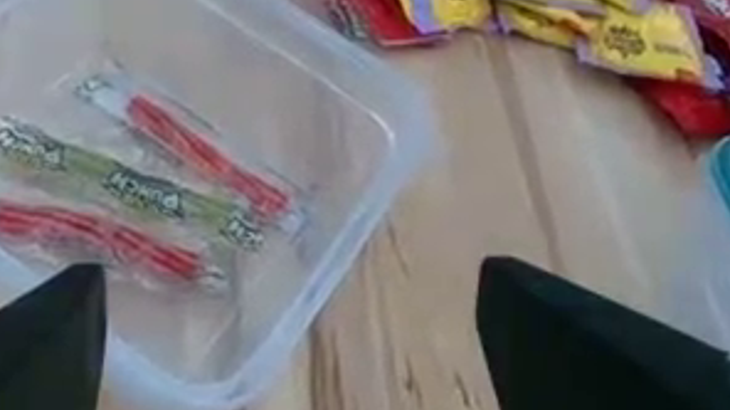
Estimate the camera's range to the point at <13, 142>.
31.4 cm

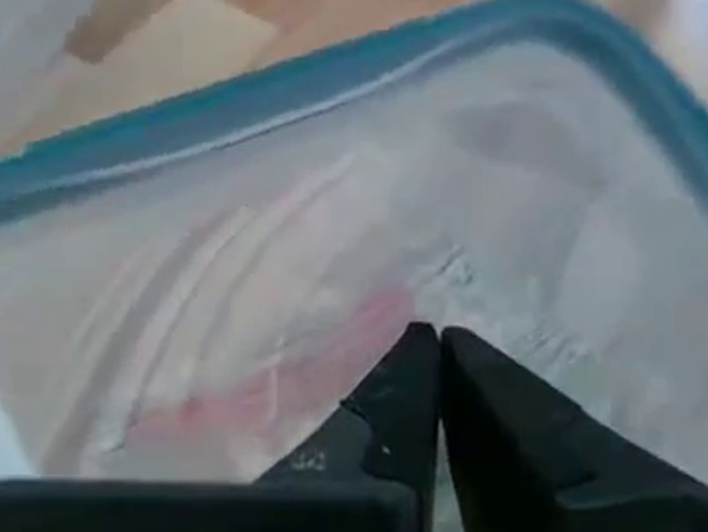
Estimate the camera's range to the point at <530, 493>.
5.9 cm

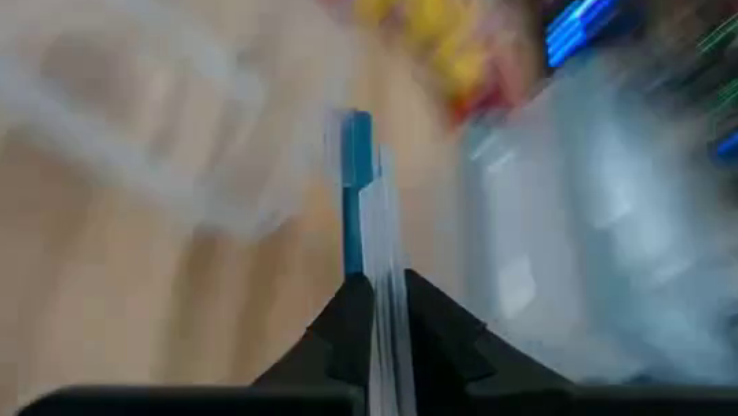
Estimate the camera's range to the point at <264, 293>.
25.6 cm

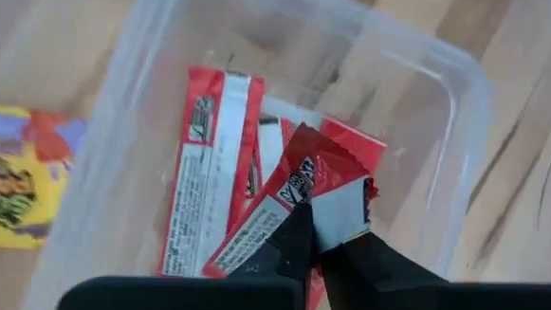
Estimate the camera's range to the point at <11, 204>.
16.3 cm

